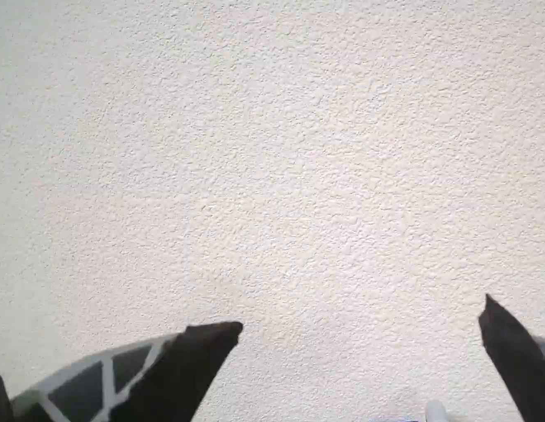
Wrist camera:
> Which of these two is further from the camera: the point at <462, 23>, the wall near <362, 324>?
The wall near <362, 324>.
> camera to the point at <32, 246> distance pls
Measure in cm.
39.2 cm.
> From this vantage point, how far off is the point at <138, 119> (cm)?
34.1 cm.
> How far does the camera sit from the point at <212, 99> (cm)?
32.2 cm.
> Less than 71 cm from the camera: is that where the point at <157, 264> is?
Yes.
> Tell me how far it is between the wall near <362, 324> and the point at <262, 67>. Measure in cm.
21.6 cm.
